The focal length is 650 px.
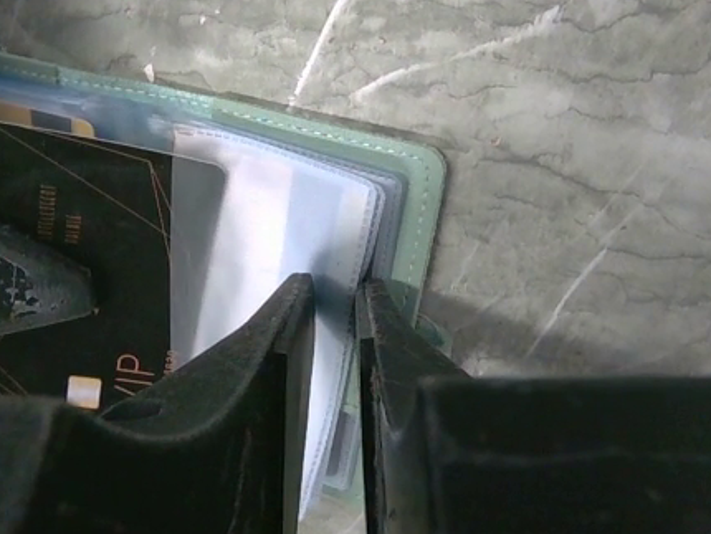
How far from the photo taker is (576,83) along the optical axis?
12.5cm

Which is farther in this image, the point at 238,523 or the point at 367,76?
the point at 367,76

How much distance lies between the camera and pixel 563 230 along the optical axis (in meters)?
0.138

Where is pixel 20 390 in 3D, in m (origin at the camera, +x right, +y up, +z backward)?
(-0.092, -0.034, -0.183)

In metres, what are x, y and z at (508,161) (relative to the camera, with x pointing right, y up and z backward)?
(0.032, 0.022, -0.136)

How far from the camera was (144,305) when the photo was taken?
0.563 feet

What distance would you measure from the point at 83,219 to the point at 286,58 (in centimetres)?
6.6

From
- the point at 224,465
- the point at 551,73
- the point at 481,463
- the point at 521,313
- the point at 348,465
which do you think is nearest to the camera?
the point at 481,463

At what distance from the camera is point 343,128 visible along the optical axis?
14.6cm

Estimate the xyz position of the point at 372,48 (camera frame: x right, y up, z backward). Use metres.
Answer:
(0.004, 0.047, -0.136)

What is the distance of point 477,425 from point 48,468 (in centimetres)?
2.2

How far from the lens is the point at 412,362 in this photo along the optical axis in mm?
94

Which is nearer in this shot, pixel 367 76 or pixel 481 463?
pixel 481 463

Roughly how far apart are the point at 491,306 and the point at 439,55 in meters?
0.058

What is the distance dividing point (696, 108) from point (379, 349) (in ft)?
0.251

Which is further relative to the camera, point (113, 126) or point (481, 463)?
point (113, 126)

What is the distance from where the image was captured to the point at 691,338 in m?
0.137

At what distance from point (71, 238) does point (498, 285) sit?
106mm

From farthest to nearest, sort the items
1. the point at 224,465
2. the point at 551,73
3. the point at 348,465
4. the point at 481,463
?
the point at 348,465, the point at 551,73, the point at 224,465, the point at 481,463

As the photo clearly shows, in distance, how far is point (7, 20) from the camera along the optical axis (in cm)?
16.7

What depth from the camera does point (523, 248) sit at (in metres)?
0.143

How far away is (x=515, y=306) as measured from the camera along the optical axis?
0.149 metres

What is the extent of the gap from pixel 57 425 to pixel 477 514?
0.022 metres
